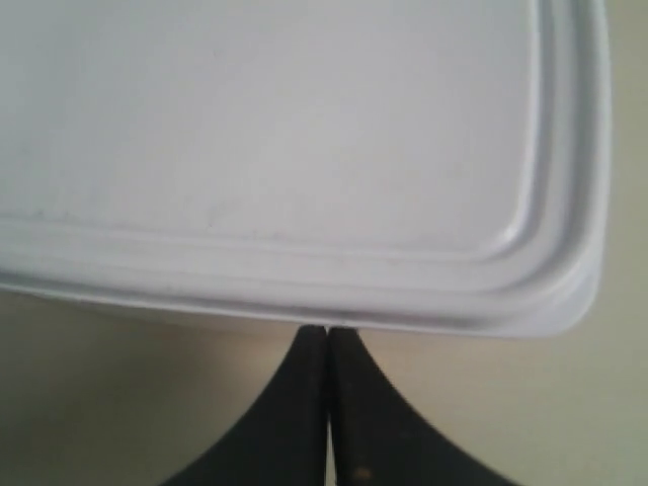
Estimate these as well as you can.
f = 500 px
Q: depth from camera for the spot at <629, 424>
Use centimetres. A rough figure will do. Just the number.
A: 15
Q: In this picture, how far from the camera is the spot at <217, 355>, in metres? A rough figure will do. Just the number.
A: 0.18
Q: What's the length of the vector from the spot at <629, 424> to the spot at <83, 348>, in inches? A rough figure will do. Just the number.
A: 7
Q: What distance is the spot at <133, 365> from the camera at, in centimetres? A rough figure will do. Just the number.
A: 18
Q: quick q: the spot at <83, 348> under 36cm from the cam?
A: yes
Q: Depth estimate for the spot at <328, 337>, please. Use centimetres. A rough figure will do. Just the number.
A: 11
